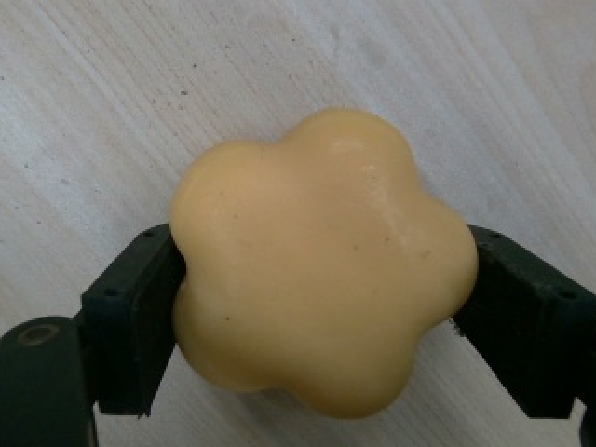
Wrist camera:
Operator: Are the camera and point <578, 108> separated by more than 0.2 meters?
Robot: No
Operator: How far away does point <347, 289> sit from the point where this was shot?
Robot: 0.07 meters, roughly.
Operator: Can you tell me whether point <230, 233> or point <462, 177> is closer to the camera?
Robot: The nearer one is point <230, 233>.
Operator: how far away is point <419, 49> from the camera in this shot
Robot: The camera is 0.11 meters from point <419, 49>.
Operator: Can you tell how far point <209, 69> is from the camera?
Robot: Point <209, 69> sits about 0.11 meters away.
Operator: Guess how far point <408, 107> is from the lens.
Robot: Somewhere near 0.11 meters.
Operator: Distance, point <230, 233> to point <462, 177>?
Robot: ~0.07 meters
